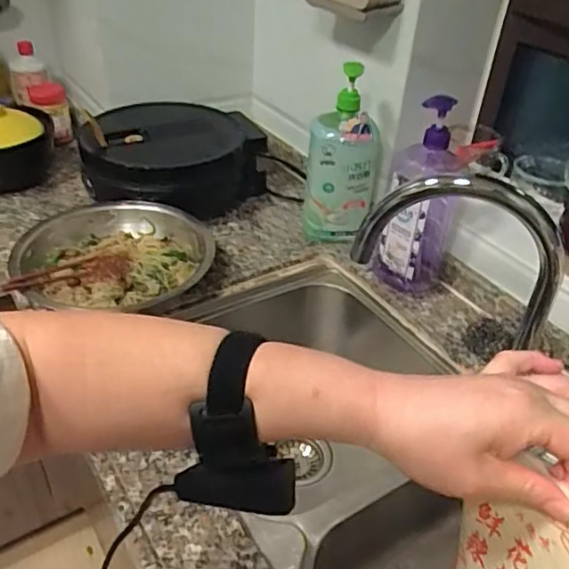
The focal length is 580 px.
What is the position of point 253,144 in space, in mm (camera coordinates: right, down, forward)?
(-57, -255, 1061)

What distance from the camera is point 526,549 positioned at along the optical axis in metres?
0.34

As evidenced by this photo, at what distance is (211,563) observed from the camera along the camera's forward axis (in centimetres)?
55.8

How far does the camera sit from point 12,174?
1.11 meters

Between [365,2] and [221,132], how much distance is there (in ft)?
1.16

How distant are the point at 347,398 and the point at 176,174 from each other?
72.8 centimetres

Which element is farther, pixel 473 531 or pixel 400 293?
pixel 400 293

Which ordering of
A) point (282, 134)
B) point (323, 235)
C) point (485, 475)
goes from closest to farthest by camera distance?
point (485, 475), point (323, 235), point (282, 134)

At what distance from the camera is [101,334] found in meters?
0.32

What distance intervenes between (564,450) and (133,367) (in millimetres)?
230

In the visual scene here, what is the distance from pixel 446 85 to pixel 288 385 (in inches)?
32.22

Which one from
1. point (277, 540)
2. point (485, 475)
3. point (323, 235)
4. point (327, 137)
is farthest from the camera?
point (323, 235)

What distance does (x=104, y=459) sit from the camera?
25.33 inches

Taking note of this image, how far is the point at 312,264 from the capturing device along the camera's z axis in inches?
39.37

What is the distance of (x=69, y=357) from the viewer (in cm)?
31.2

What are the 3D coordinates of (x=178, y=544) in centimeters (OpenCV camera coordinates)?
(-10.4, 25.4, 57.0)

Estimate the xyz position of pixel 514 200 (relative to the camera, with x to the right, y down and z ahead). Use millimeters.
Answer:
(242, -88, 613)

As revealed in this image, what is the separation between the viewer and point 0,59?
1.29 metres

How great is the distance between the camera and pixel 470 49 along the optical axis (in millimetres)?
971

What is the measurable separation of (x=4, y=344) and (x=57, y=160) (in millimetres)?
978

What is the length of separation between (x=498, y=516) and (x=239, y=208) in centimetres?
81.6

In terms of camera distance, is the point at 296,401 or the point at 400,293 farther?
the point at 400,293

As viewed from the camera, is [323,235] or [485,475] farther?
[323,235]
